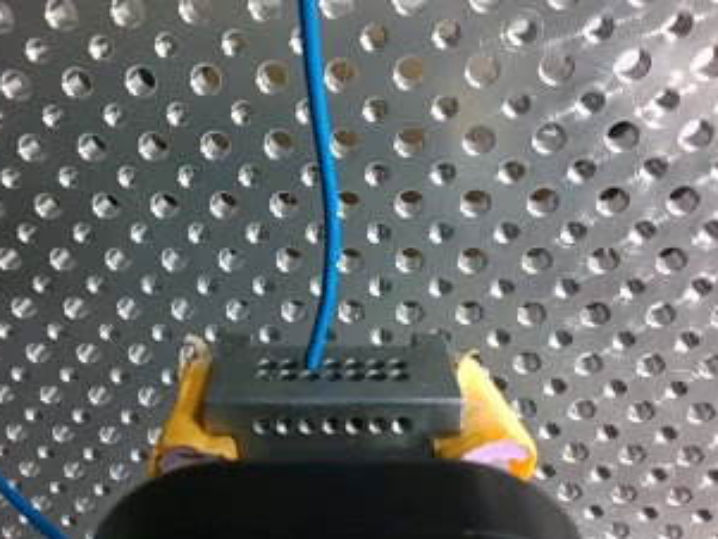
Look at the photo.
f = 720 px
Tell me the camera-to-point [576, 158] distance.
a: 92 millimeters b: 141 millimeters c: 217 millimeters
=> c: 217 millimeters
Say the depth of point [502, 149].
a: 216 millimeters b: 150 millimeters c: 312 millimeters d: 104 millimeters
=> a: 216 millimeters
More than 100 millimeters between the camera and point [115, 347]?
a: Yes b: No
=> a: Yes
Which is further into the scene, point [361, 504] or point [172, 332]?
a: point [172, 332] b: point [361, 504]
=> a: point [172, 332]
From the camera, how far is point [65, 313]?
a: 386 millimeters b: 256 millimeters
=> b: 256 millimeters
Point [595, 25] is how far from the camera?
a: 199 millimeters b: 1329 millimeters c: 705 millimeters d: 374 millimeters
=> a: 199 millimeters
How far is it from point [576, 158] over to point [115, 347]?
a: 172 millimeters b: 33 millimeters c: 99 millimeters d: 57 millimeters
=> a: 172 millimeters
